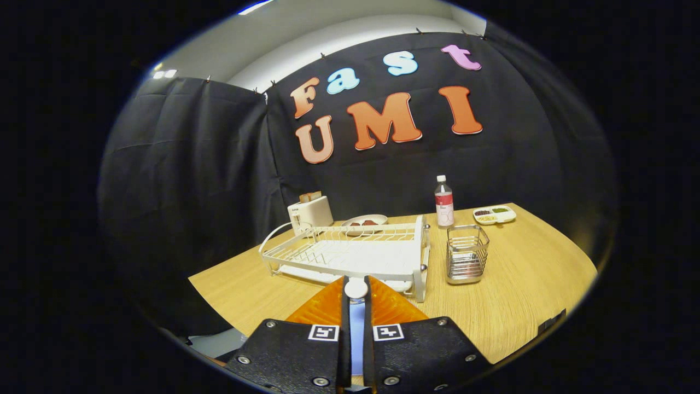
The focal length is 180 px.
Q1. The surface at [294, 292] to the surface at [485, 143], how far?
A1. 92.3 cm

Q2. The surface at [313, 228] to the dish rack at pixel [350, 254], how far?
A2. 18.9 cm

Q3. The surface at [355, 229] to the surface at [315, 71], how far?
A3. 117.0 cm

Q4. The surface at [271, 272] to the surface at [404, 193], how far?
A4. 65.7 cm

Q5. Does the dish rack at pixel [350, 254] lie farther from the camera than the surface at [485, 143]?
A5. No

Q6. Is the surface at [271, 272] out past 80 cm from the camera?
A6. No

